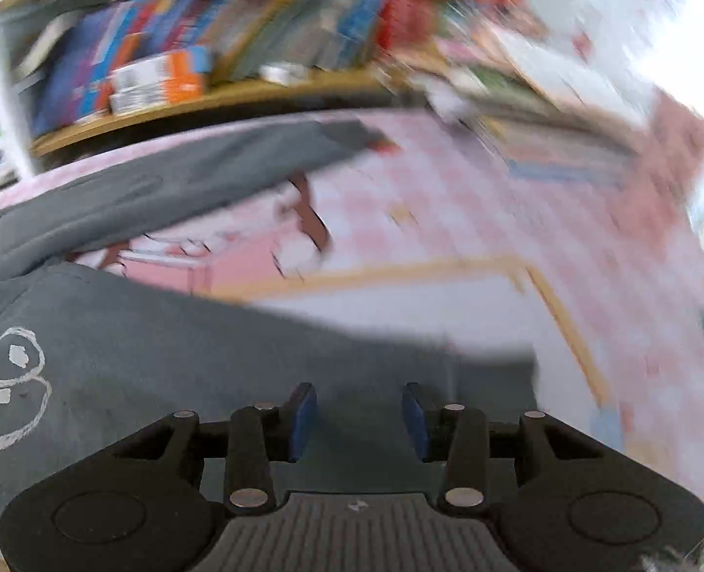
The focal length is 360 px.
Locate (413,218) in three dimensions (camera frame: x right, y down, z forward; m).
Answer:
(0.053, -0.058, 0.307)

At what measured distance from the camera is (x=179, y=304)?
223 millimetres

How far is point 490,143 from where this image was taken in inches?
15.43

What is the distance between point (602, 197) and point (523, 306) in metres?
0.248

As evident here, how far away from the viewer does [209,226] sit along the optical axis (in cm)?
29.9

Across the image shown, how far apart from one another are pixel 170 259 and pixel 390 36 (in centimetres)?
47.6

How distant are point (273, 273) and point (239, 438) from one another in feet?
0.634

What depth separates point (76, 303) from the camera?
0.221 meters

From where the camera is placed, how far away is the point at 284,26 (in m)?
0.449

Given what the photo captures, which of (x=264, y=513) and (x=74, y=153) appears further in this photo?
(x=74, y=153)

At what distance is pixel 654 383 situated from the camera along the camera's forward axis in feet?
0.629

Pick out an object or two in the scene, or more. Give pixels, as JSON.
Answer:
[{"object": "grey garment", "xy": [196, 351]}]

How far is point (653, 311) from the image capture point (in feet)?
0.784

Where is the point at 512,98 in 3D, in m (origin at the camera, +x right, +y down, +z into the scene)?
(0.176, -0.208, 0.337)

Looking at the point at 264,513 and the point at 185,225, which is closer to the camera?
the point at 264,513

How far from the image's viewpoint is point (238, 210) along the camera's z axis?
1.030 ft

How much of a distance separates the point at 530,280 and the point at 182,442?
0.260 meters

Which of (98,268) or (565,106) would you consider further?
(565,106)
